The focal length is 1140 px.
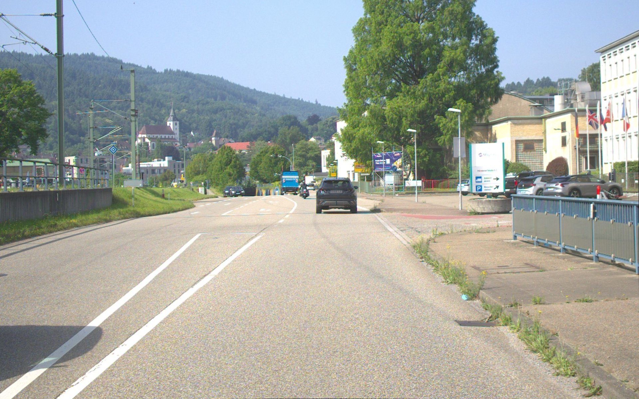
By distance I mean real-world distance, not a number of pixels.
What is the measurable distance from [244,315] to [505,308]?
3.04 metres

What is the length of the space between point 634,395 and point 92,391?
3893mm

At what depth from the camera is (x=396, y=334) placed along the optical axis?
11653mm

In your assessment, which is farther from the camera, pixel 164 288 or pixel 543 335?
pixel 164 288

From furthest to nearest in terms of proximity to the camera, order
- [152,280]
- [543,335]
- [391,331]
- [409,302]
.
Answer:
[152,280]
[409,302]
[391,331]
[543,335]

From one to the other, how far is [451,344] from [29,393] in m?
4.34

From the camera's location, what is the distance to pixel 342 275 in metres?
19.2

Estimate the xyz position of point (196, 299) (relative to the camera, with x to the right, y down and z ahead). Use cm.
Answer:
(-159, 136, 1498)

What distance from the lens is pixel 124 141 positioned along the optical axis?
77952mm

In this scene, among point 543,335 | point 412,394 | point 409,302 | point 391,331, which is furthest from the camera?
point 409,302

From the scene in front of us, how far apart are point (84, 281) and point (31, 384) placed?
29.9 ft

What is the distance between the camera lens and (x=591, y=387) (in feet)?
27.5

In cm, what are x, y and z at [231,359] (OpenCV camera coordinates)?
(-76, 144, 1004)

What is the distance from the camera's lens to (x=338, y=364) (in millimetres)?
9760

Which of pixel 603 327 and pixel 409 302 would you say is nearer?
pixel 603 327

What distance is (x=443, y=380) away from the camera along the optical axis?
9087 millimetres

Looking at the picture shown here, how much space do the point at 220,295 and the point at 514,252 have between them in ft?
27.9

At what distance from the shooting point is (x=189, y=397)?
832 centimetres

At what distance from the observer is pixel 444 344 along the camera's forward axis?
11003 mm

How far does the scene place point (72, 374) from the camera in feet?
30.2

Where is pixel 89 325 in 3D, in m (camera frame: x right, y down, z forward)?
(-2.46, 1.39, 12.31)

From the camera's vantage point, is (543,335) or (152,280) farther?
(152,280)

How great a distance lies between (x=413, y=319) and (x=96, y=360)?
14.4 ft
